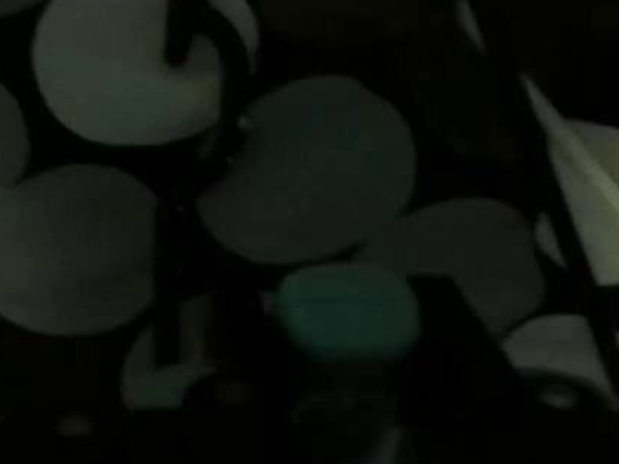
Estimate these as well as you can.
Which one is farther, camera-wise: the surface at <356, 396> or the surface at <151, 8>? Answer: Of the surface at <356, 396> and the surface at <151, 8>, the more remote from the camera is the surface at <151, 8>.
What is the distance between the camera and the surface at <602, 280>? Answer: The picture puts the surface at <602, 280> at a depth of 30.8 cm.
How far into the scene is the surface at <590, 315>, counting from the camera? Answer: Along the camera's viewing axis, the surface at <590, 315> is 31.0 cm out.
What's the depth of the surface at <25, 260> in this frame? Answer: In camera coordinates, the surface at <25, 260> has a depth of 28.1 cm.
